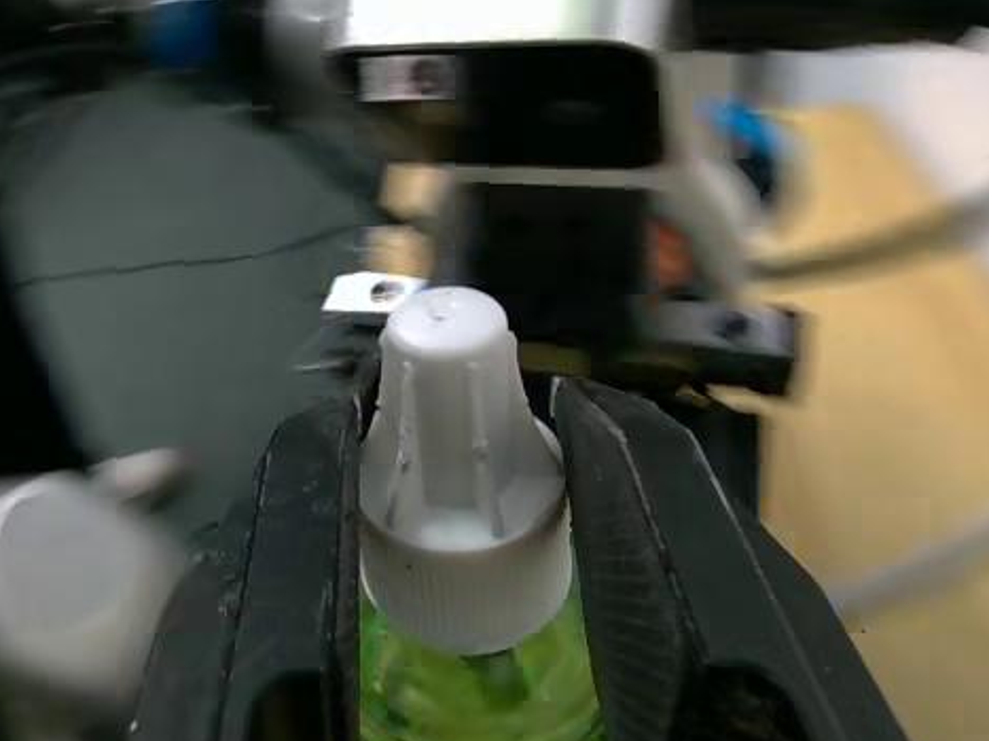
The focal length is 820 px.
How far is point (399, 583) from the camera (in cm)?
9.6
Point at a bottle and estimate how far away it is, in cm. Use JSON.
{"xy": [475, 598], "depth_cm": 9.6}
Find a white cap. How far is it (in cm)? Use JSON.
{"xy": [464, 530], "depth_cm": 9.1}
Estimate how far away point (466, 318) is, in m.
0.091
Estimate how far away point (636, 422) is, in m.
0.079
